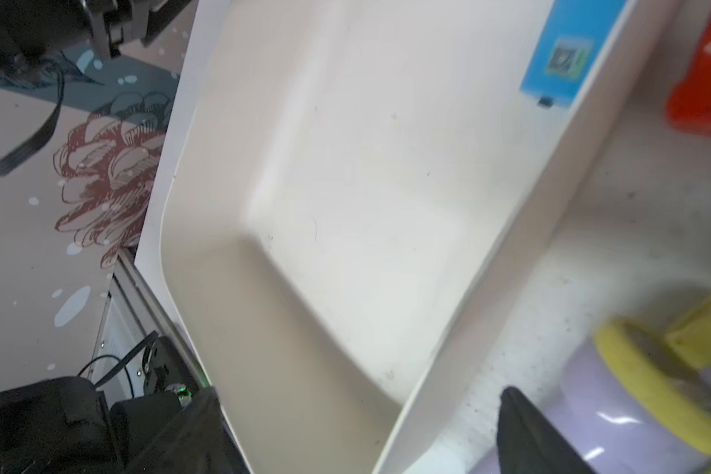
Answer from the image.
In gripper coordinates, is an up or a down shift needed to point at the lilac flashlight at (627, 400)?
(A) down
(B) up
A
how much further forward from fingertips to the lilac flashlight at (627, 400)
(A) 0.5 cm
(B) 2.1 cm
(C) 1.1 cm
B
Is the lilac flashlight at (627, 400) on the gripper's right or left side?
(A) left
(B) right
B
